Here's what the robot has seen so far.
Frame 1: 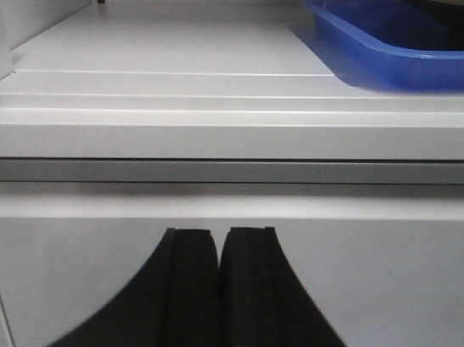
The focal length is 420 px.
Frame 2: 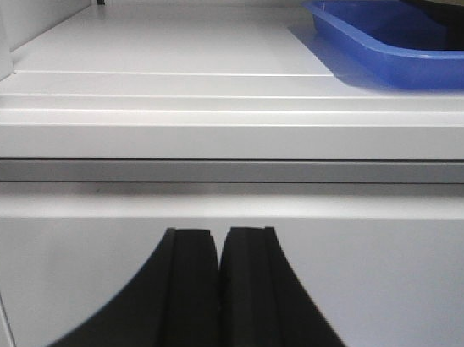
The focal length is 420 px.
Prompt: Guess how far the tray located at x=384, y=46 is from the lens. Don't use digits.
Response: two hundred seventy-seven millimetres

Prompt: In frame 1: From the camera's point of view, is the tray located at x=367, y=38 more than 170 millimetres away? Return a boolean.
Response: true

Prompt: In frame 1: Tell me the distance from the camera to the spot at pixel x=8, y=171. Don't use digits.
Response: two hundred sixty-three millimetres

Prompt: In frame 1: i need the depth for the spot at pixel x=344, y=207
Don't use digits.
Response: two hundred eighty-six millimetres

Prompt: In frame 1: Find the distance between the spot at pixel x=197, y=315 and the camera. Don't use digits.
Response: eighty-one millimetres

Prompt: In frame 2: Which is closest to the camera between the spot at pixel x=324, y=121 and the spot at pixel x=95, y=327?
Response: the spot at pixel x=95, y=327

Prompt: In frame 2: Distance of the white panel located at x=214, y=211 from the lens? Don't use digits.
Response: two hundred eighty-four millimetres

